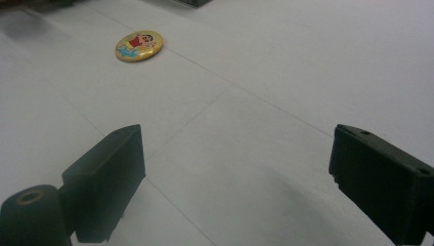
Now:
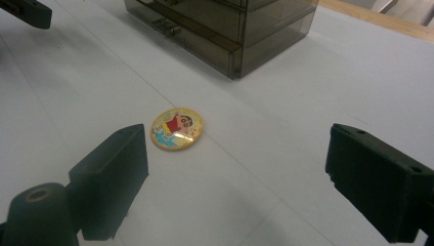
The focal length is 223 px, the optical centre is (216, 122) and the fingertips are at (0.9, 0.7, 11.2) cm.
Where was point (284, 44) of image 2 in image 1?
out of view
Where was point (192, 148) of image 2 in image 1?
[154, 58]
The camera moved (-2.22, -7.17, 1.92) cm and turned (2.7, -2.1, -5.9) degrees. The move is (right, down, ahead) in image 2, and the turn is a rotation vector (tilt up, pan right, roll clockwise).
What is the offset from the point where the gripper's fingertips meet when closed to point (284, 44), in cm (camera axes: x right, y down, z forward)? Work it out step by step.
Match in image 1: out of view, so can't triangulate
Depth by eye ≈ 25.7 cm
Right of the camera = (x - centre x) · depth / focal length = (284 - 216) · 25.7 / 223 = 7.8 cm
Down from the camera = (y - centre y) · depth / focal length = (44 - 122) · 25.7 / 223 = -9.0 cm
Offset = (right, down, depth) - fingertips = (7.8, -9.0, 25.7) - (0.9, 0.7, 11.2) = (6.9, -9.7, 14.5) cm
Between the fingers? no
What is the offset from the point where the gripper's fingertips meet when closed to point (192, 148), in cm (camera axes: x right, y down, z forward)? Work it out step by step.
Match in image 1: (154, 58)
Lens distortion: small
Corrected for the turn = (154, 58) rotated by (-2.7, 2.1, 5.9) degrees = (170, 64)
Parallax in y = 64 - 148 = -84 px
Pixels from centre = 64 - 122 = -58 px
Depth = (focal length · move down - pixels from centre · move ahead) / parallax = (223 · (-7.17) - (-58) · 1.92) / (-84) = (-1598.91 - (-111.36)) / (-84) = -1487.55 / (-84) = 17.7 cm
Right of the camera = (x - centre x) · depth / focal length = (192 - 216) · 17.7 / 223 = -1.9 cm
Down from the camera = (y - centre y) · depth / focal length = (148 - 122) · 17.7 / 223 = 2.1 cm
Offset = (right, down, depth) - fingertips = (-1.9, 2.1, 17.7) - (0.9, 0.7, 11.2) = (-2.8, 1.4, 6.5) cm
Between the fingers? no
